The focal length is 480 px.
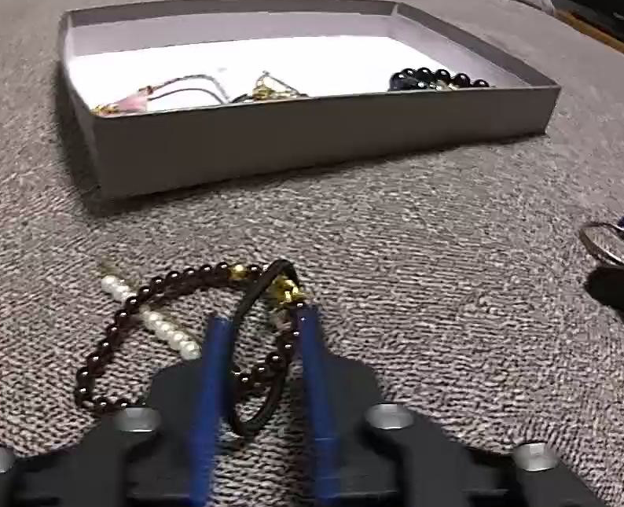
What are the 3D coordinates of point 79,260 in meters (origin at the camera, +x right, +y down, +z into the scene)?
(-0.080, 0.004, 0.154)

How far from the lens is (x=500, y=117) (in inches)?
10.40

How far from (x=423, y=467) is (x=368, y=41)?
391 millimetres

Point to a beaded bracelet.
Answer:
[135, 313]

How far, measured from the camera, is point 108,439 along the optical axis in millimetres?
72

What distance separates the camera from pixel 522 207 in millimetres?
219

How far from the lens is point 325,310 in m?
0.158

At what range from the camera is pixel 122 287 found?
5.82 inches

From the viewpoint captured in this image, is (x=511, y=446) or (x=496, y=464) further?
(x=511, y=446)

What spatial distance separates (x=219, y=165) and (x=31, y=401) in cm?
11.7

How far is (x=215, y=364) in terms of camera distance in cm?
10.1

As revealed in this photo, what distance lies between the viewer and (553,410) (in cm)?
13.4

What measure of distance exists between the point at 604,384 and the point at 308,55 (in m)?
0.297

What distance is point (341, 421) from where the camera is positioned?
8.3 cm

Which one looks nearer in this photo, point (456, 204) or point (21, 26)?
point (456, 204)

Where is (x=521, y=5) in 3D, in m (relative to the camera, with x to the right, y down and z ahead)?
(0.451, -0.499, 0.847)

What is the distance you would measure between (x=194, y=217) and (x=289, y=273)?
1.87 inches
